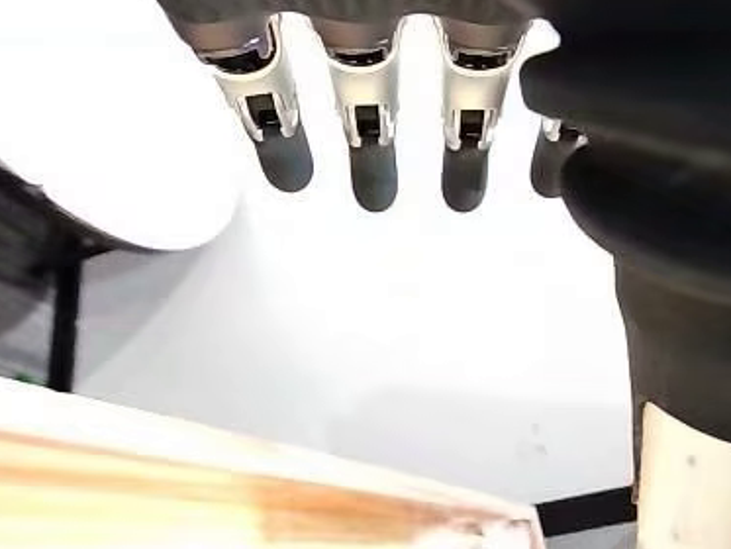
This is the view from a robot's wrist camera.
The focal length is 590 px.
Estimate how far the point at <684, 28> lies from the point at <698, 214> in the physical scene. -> 2 centimetres
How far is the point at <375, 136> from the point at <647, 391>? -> 11 centimetres
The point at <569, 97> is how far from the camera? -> 6 centimetres
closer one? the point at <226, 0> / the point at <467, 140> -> the point at <226, 0>
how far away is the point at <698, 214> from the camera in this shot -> 6 centimetres
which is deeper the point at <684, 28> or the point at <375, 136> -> the point at <375, 136>
